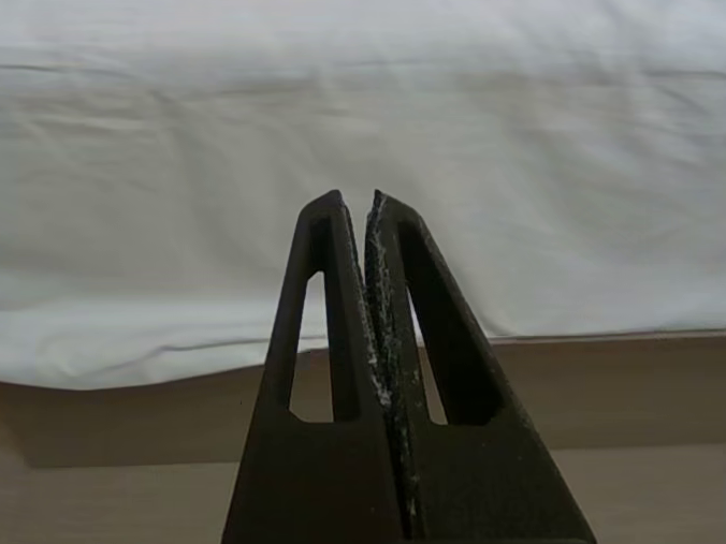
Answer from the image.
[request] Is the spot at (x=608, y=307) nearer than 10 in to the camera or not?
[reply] No.
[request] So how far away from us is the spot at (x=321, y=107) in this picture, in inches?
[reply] 17.2 in.
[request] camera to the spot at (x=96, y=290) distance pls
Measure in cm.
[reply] 52.6 cm.
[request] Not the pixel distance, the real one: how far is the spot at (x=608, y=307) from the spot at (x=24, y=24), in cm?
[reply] 45.4 cm.
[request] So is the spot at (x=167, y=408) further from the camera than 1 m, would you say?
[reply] No.
